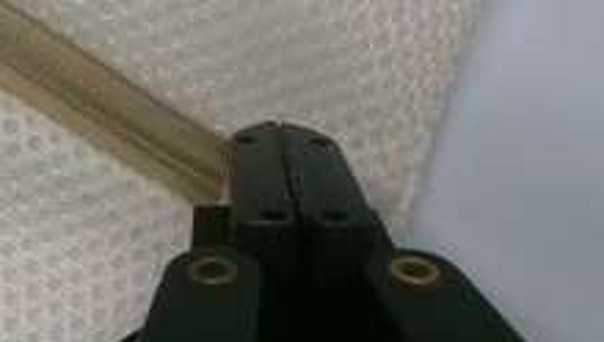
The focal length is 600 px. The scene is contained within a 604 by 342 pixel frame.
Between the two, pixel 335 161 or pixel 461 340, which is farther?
pixel 335 161

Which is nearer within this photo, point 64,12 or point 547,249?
point 64,12

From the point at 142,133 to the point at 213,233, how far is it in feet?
0.09

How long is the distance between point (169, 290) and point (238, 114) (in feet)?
0.15

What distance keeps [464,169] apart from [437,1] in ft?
0.12

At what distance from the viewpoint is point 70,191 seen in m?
0.10

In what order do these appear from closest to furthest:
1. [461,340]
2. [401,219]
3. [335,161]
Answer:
[461,340] < [335,161] < [401,219]

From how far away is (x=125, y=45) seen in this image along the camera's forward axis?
0.331 ft

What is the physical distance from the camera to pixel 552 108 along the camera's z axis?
139mm

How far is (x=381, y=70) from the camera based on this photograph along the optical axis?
11.3 centimetres

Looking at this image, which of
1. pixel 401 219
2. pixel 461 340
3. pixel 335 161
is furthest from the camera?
pixel 401 219

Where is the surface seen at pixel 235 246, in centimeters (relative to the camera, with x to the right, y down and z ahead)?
(-0.9, 1.0, 7.7)

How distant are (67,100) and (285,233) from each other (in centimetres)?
4.7

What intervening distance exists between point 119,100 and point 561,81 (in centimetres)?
9.8

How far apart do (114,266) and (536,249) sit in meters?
0.08

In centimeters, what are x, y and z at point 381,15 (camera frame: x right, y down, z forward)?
(1.6, -3.2, 12.5)

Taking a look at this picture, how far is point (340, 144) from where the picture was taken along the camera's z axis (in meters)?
0.11

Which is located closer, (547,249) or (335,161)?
(335,161)

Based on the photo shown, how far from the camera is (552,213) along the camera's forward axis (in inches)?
5.16

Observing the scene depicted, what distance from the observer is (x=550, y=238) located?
0.13 meters

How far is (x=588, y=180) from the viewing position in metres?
0.13

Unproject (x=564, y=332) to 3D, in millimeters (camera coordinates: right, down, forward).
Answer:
(50, 31, 124)

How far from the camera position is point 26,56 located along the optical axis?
98mm
